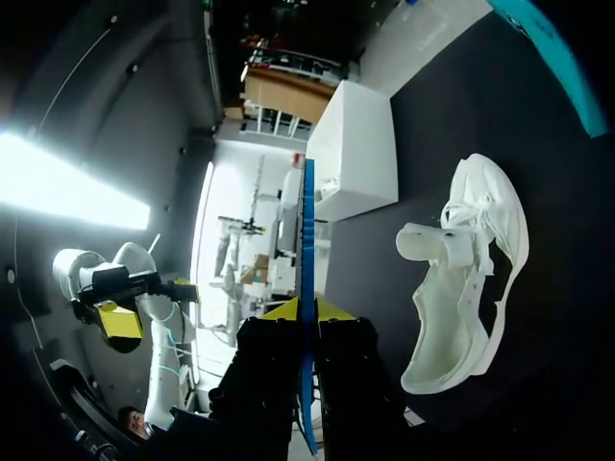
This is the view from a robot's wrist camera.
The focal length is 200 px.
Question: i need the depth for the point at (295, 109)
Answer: Roughly 10.3 feet.

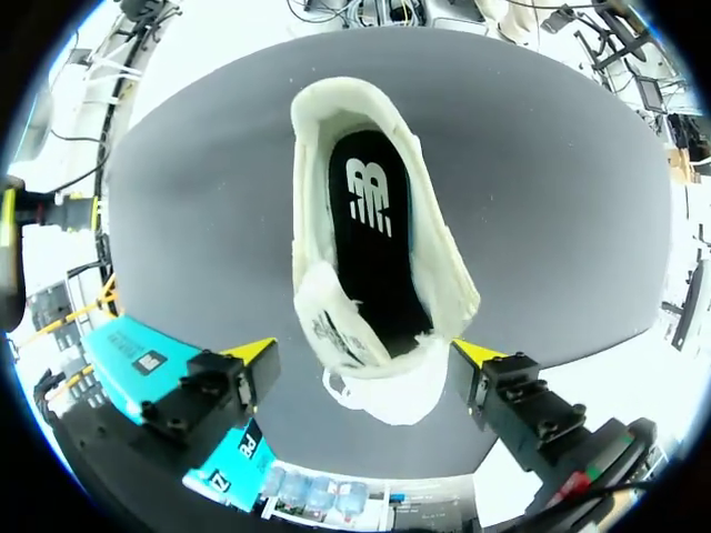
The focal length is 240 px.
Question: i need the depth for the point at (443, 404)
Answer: Roughly 0.8 feet.

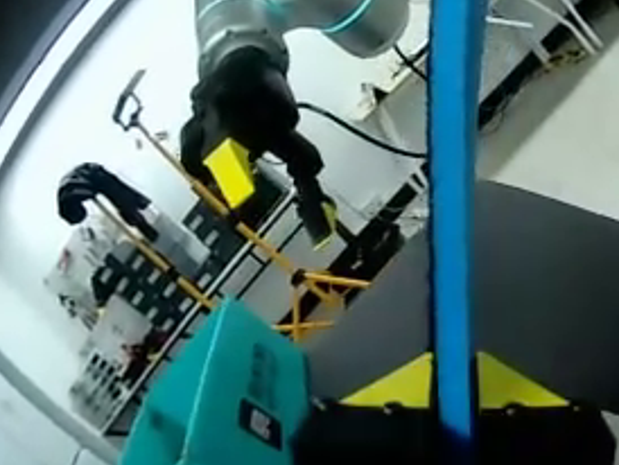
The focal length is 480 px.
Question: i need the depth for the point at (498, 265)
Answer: Roughly 1.6 feet.

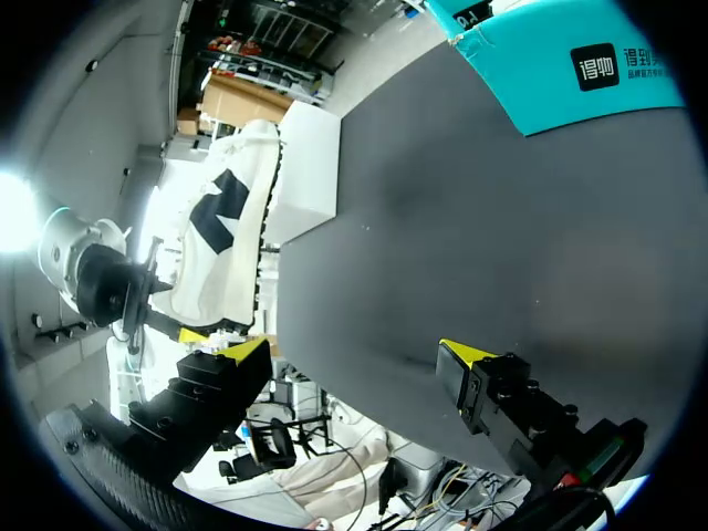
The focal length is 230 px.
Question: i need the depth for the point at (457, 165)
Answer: Roughly 0.9 feet.

